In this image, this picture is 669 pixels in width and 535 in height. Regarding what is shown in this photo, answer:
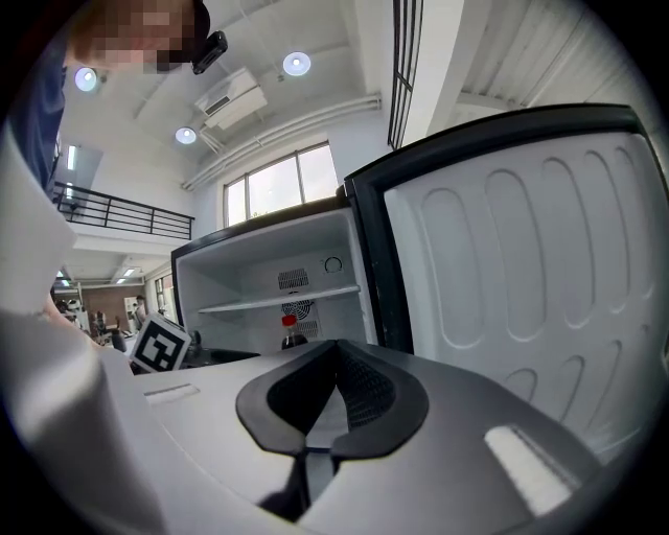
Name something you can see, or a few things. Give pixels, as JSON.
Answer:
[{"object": "bottle", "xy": [290, 330]}]

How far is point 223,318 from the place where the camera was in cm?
34.6

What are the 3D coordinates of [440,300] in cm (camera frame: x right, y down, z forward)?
(9.4, 3.3, 12.7)

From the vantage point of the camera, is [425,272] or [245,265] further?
[245,265]

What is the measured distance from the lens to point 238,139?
3.158 m

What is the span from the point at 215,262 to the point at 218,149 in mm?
5052

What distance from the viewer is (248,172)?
3864 millimetres

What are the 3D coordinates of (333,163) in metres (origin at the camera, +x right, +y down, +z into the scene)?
(-0.066, -2.218, 3.132)

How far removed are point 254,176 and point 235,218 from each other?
134.2 cm

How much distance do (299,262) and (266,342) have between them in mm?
272

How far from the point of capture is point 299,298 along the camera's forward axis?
25.9 cm

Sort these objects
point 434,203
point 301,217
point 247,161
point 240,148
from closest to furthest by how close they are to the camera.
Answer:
1. point 434,203
2. point 301,217
3. point 240,148
4. point 247,161

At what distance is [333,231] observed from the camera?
0.285 metres

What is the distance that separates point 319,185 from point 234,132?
2.853 m

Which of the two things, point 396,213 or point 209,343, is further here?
point 209,343

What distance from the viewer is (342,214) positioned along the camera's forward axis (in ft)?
0.715

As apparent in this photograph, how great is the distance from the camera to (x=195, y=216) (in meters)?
3.805

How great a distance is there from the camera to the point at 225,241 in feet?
0.769
